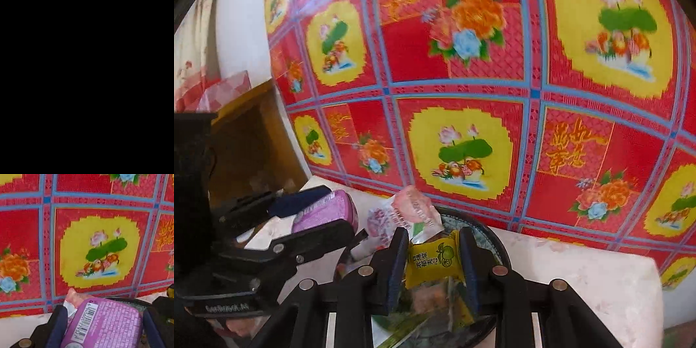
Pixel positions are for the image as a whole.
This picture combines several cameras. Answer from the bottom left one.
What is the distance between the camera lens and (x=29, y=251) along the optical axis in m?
0.204

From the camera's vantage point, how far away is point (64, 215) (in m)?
0.195

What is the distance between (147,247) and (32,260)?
16.8cm

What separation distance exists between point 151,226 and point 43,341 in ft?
0.710

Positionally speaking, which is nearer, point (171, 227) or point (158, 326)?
point (158, 326)

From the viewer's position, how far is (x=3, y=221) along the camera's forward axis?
0.175m

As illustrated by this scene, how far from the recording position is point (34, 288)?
0.762 ft

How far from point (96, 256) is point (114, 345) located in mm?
153

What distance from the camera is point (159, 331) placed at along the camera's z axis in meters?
0.084

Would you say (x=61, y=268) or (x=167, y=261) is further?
(x=167, y=261)

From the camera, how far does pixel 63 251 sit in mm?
218

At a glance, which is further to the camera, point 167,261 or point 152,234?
point 167,261

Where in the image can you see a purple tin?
(100, 338)

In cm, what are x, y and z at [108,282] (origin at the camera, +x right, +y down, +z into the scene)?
(3.3, 3.3, 26.8)

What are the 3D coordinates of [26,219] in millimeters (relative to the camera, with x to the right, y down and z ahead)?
(-68, -46, 182)

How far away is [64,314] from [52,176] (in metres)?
0.137

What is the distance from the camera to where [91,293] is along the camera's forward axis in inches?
10.58

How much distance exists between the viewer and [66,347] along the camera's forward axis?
0.095m
